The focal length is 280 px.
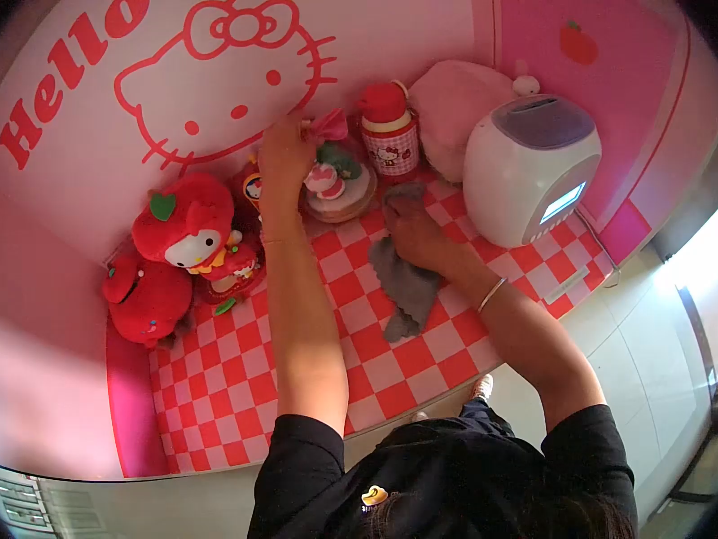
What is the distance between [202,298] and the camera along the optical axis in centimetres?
46.4

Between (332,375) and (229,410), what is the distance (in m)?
0.213

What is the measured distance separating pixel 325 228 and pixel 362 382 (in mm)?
255

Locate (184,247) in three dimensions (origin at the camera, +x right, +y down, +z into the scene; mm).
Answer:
(-264, -34, 361)

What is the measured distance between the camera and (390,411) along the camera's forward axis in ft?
1.052

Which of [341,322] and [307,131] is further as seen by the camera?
[341,322]

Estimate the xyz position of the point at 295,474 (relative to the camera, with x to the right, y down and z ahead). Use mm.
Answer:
(-57, 188, 199)

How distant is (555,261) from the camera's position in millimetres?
349

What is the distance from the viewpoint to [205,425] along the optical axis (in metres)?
0.361

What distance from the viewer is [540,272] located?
1.147ft

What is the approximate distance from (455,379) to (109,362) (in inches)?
25.31

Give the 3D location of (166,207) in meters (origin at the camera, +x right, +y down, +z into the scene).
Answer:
(-0.255, -0.084, 0.299)

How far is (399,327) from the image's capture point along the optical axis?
36.6 centimetres

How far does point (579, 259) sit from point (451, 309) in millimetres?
235

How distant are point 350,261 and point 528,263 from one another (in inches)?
10.79

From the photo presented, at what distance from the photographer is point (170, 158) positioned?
1.094ft

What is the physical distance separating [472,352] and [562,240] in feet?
0.779

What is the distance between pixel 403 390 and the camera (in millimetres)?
330

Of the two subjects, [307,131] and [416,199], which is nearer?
[307,131]

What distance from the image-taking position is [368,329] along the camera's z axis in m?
0.377
